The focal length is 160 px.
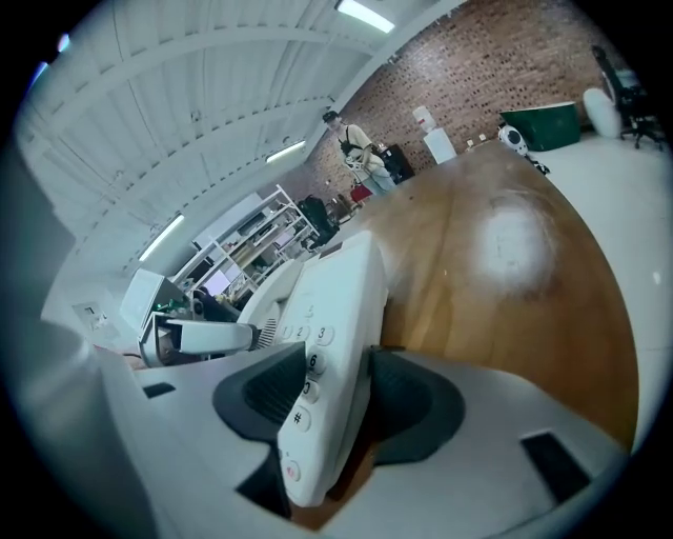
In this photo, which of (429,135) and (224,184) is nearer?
(429,135)

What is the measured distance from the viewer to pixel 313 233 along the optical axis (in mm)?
3596

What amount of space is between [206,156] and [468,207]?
3287 millimetres

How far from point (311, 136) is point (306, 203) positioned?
2847mm

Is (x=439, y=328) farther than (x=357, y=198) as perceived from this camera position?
No

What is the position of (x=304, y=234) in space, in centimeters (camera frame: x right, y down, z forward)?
(-73.5, -73.3, 340.6)

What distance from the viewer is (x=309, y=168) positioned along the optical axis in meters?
4.436

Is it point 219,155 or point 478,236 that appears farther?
point 219,155

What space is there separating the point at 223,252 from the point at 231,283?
29.29 inches

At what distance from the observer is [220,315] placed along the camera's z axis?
1.591m

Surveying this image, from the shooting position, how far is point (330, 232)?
2377 mm

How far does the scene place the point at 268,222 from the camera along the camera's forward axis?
10.853 ft

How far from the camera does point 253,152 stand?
274.8 cm

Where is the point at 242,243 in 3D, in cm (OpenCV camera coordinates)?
(-193.3, -48.3, 291.8)

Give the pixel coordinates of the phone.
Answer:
(338, 296)

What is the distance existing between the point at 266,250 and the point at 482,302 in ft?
11.796

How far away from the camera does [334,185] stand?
4.343 meters

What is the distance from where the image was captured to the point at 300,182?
507.7 cm
